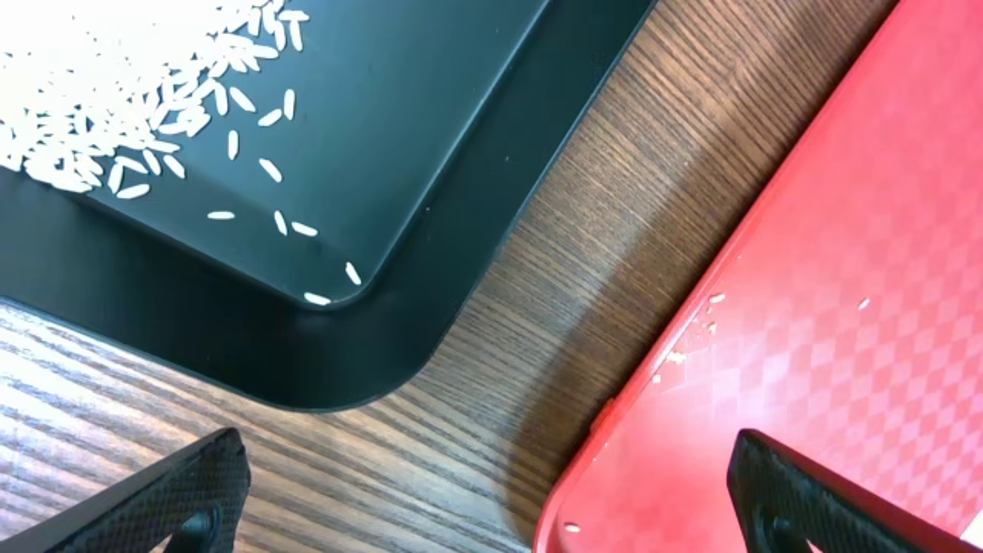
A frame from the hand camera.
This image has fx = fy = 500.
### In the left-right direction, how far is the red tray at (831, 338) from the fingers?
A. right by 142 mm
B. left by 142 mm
A.

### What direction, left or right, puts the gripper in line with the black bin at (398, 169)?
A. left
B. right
A.

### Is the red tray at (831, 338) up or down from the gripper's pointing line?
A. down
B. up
A.

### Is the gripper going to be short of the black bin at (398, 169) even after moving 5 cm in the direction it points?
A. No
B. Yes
B.

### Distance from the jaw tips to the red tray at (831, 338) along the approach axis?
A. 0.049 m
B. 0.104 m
B.

